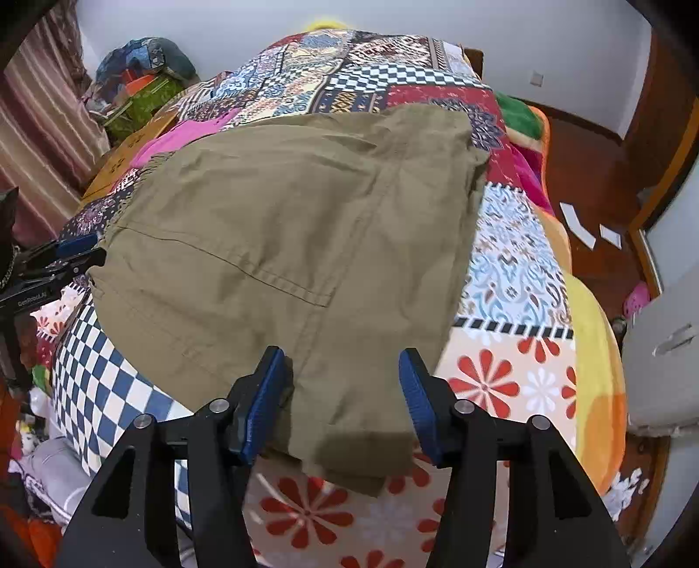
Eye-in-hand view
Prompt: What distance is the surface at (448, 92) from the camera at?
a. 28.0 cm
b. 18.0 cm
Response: a

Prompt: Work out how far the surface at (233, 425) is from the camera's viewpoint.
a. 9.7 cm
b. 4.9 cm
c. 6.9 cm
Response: c

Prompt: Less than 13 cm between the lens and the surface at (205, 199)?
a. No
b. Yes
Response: a

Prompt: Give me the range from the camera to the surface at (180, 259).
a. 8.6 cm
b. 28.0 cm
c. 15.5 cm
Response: c

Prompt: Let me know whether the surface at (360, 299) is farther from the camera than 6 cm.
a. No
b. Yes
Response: b

